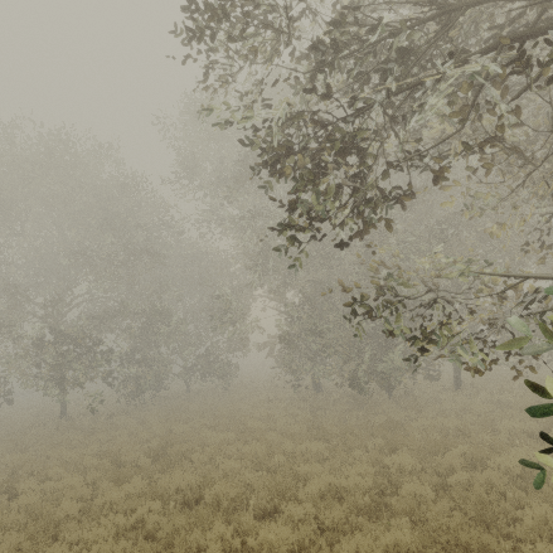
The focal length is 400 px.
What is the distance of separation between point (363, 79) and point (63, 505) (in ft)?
33.6

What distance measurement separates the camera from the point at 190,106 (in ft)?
71.8

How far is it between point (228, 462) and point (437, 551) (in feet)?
19.3

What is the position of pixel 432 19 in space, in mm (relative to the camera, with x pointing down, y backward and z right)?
(-3178, -4933, 1897)

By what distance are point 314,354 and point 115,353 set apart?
10808 mm

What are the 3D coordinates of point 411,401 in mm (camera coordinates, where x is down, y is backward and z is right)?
(4802, -16892, 5166)

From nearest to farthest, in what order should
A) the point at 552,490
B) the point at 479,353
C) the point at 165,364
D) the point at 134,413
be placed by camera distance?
the point at 479,353
the point at 552,490
the point at 134,413
the point at 165,364

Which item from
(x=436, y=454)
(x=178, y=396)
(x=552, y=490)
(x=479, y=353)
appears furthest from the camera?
(x=178, y=396)

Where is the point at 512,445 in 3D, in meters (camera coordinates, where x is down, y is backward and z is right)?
(4.32, -11.55, 6.03)

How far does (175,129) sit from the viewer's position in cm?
2307

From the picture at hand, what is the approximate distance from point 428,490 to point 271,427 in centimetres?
823

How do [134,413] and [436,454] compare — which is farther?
[134,413]

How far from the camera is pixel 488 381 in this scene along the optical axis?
70.7ft

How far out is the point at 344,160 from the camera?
5.31 m

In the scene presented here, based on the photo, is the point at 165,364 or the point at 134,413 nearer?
the point at 134,413

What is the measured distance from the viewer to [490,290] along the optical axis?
6.81m

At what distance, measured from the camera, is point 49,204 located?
22427 millimetres

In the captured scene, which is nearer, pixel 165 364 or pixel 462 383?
pixel 462 383

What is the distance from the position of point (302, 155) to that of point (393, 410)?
13.1 metres

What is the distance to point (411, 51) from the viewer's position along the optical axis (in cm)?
531

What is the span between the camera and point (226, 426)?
16.2 m

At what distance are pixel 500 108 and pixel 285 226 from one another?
267 centimetres

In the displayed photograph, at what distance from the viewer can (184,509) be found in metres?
8.39
